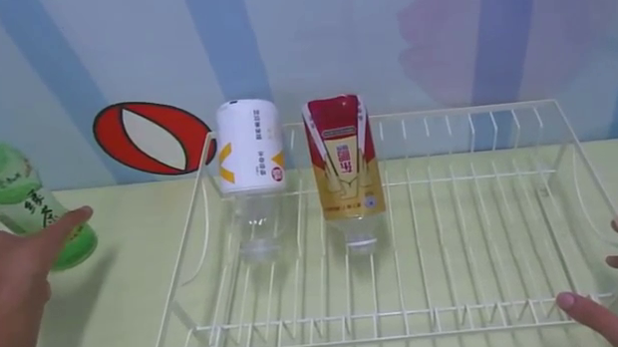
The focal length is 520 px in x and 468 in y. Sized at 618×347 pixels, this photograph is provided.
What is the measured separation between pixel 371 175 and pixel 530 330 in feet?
0.754

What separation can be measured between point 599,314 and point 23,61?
59.7 cm

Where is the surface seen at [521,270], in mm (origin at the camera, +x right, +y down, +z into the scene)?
(226, 115, 531)

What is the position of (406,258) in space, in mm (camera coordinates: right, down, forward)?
(108, 104, 563)

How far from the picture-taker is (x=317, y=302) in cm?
55.3

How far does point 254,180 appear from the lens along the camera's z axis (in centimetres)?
51.9

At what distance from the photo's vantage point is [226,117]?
0.539 metres

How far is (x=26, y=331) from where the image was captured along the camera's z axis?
0.463 metres

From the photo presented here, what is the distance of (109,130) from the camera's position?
0.645 m

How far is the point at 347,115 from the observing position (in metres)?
0.510

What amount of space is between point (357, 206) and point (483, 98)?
22.6 centimetres

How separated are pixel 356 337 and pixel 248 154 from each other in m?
0.228

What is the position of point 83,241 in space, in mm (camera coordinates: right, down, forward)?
(-264, 88, 646)

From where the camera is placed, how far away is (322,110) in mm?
515

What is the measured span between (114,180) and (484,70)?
49.8 centimetres

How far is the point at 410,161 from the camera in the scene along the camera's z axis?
59.9 cm

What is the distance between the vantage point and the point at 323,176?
51.5 cm
